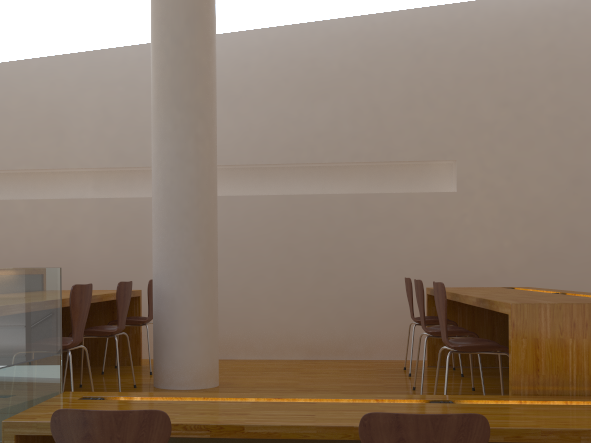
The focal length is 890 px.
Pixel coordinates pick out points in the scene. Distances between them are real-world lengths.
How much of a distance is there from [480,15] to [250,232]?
8.44 feet

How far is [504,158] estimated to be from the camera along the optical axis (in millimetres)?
7426

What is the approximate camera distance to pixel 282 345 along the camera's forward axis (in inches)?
292

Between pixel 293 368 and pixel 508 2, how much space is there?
3453 mm

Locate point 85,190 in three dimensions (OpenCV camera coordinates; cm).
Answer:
(-186, -28, 776)

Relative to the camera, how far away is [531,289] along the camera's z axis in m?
6.13

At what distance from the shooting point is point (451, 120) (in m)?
7.46

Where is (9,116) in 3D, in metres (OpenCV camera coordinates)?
(-2.48, -0.92, 7.60)

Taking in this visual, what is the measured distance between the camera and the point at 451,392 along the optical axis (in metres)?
5.45

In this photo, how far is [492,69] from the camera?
24.5 ft

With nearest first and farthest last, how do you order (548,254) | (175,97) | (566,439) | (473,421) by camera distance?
(473,421) < (566,439) < (175,97) < (548,254)

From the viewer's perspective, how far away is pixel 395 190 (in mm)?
7660

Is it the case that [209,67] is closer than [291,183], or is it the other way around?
[209,67]

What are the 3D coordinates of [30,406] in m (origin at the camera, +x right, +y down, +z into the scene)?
(-1.06, 0.74, 3.44)

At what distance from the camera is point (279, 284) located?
293 inches

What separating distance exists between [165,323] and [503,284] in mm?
3093

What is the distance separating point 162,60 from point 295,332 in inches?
108

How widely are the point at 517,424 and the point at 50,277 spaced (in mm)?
2025

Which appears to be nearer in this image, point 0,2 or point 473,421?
point 473,421

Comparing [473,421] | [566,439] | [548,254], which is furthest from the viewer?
[548,254]

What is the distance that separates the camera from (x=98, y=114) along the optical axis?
757cm

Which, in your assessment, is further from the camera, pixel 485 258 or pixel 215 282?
pixel 485 258

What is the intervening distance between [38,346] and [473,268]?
4.43 meters
